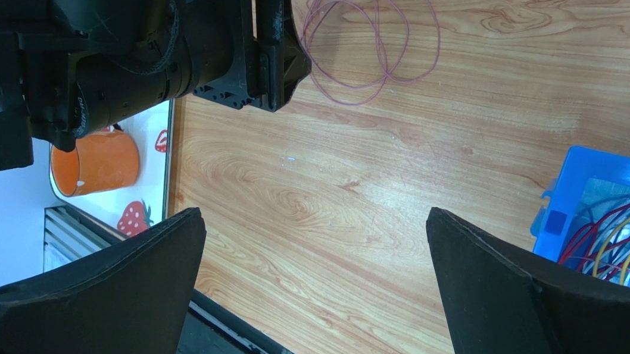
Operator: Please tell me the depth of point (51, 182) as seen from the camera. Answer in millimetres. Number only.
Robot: 754
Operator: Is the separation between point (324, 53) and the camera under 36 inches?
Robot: Yes.
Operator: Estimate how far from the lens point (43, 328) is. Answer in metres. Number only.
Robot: 0.063
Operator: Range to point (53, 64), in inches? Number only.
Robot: 6.3
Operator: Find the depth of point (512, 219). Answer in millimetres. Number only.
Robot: 289
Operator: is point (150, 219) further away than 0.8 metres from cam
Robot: No.
